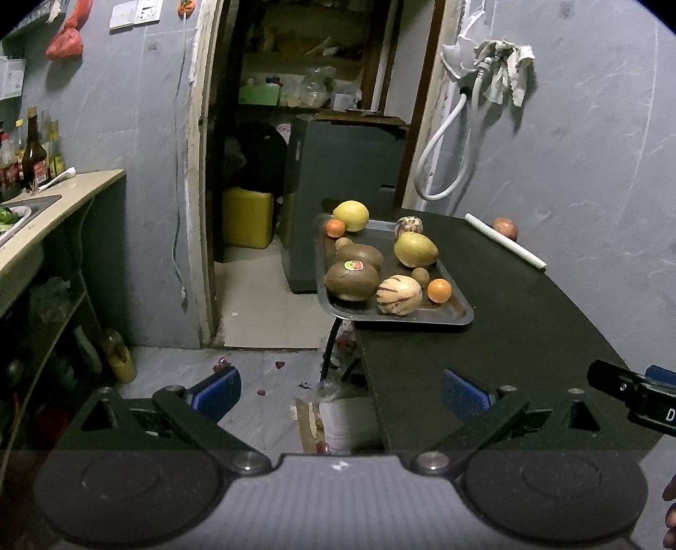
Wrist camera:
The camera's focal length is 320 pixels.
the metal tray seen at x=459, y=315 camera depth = 40 cm.
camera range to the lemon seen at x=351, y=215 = 53 cm.
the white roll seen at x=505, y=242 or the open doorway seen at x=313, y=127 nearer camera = The white roll.
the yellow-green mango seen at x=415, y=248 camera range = 46 cm.
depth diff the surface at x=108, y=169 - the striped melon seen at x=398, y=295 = 37 cm.
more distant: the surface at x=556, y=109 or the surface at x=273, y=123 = The surface at x=273, y=123.
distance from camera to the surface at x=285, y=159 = 168 cm.
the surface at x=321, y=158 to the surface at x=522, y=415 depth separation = 114 cm.
